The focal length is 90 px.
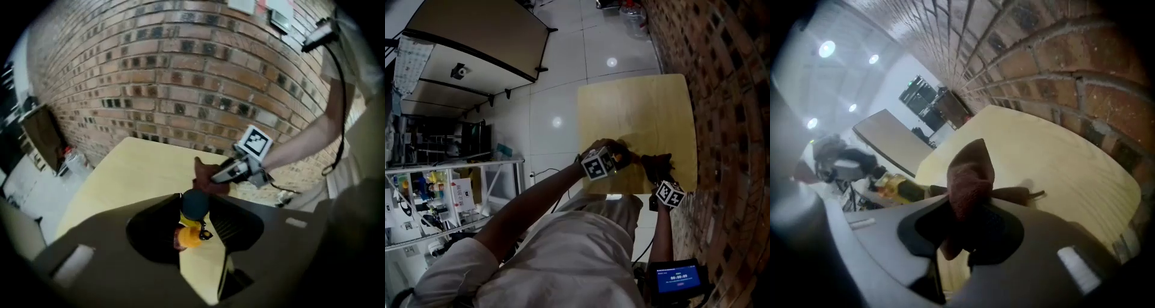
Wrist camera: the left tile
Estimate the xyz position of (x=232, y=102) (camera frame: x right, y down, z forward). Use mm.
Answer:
(153, -194, 317)

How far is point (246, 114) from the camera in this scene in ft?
1.106

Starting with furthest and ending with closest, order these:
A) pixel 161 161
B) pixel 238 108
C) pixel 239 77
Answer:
pixel 161 161 > pixel 238 108 > pixel 239 77

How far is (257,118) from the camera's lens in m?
0.340

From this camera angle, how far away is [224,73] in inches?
9.96

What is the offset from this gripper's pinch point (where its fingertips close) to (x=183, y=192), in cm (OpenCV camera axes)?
(-4.5, 9.0, 18.8)

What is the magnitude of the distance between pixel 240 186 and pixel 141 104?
0.880 m

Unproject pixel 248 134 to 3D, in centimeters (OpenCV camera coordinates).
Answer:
(13.1, -3.8, 19.6)

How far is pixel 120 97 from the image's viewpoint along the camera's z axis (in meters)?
0.329

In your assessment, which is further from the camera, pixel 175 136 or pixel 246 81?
pixel 175 136

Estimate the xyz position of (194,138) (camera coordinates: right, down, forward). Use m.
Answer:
(0.004, -0.059, 0.451)

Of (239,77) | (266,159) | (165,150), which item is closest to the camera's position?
(266,159)

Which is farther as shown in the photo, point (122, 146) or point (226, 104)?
point (122, 146)

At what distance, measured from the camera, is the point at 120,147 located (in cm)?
39.5

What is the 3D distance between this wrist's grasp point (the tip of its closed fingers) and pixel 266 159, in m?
0.215

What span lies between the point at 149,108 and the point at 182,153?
0.879ft

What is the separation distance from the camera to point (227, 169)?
0.738 ft

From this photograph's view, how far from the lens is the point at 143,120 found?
0.406 m

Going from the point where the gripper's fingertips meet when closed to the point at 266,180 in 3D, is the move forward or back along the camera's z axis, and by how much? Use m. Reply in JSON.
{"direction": "forward", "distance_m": 0.090}

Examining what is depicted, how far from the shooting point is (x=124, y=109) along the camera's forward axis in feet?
1.223

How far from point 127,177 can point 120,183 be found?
0.038 m

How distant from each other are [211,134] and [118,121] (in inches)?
20.65

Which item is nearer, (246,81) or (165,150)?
(246,81)

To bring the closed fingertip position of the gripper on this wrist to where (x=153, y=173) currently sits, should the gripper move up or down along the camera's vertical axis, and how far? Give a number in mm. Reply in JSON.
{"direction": "down", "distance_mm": 35}

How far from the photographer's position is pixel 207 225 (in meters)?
0.232

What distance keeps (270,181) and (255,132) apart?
145mm

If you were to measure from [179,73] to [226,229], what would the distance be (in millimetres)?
417
